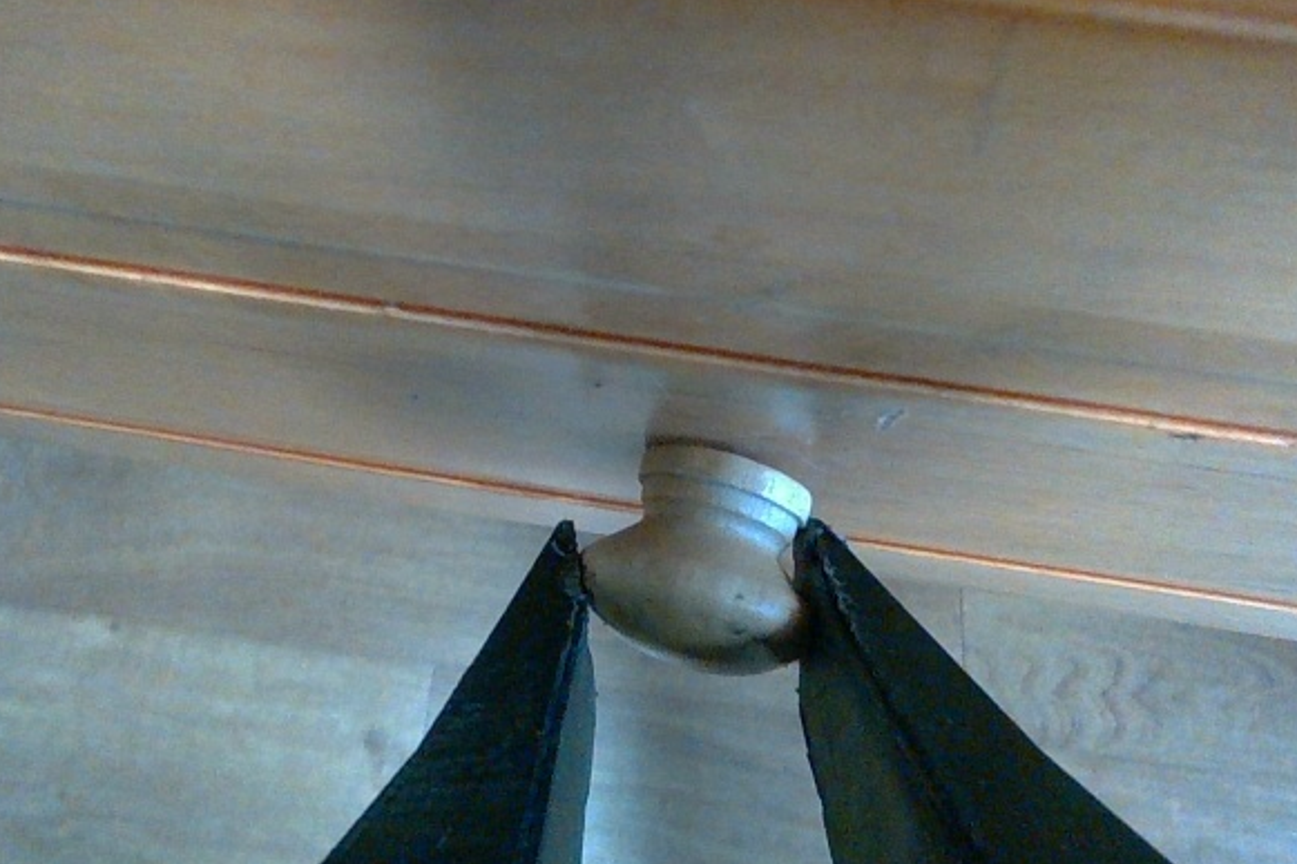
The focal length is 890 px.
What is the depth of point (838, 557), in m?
0.09
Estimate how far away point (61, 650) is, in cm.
40.5
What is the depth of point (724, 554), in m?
0.09
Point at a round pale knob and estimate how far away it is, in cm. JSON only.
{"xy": [713, 572], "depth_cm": 8.4}
